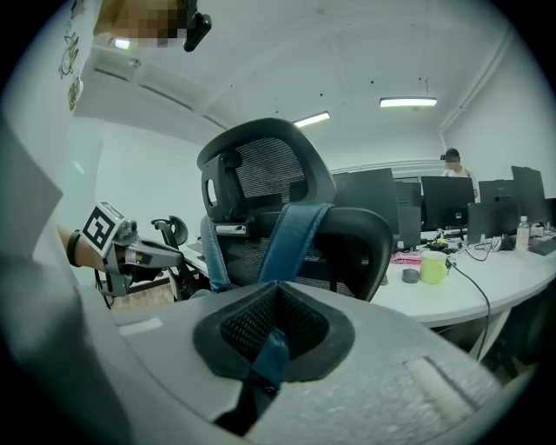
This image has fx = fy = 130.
Based on this photo, what's the distance between pixel [317, 131] and pixel [274, 253]? Answer in metres. Format: JSON -> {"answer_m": 3.16}
Of pixel [349, 159] and pixel [237, 249], which has the smaller depth? Format: JSON -> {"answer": "pixel [237, 249]"}
Find the distance between pixel [268, 114] and the camera. Answer in metres. Format: JSON -> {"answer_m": 2.39}
Pixel [317, 131] — depth? Answer in metres. Format: JSON -> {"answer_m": 2.53}
